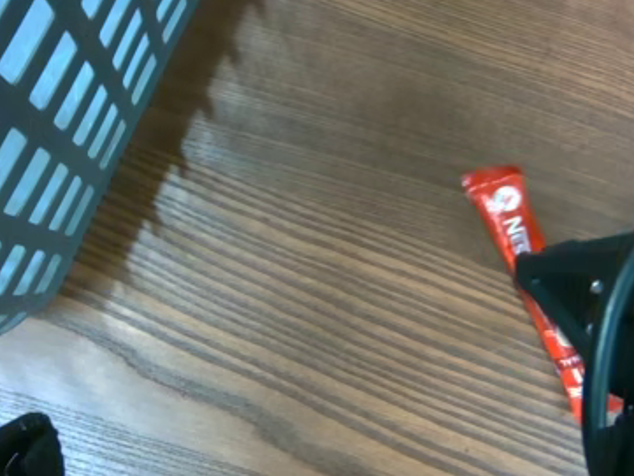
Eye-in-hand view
Query: Estimate how far from the lens pixel <352, 383> is. Reply in plain English.
Result: Roughly 31.6 centimetres from the viewpoint.
Query: Estimate how far from the lens pixel <536, 48> is. Reply in plain English.
Result: Roughly 34.7 centimetres from the viewpoint.
Query: Estimate how far from the lens pixel <541, 43> is. Reply in plain English.
Result: Roughly 34.8 centimetres from the viewpoint.
Query: Estimate how far from the lens pixel <180, 85> is. Reply in plain English.
Result: Roughly 33.8 centimetres from the viewpoint.
Query: Estimate how far from the lens pixel <475, 78> is. Reply in plain English.
Result: Roughly 34.3 centimetres from the viewpoint.
Query: Estimate how far from the lens pixel <504, 260> is. Reply in plain English.
Result: Roughly 32.7 centimetres from the viewpoint.
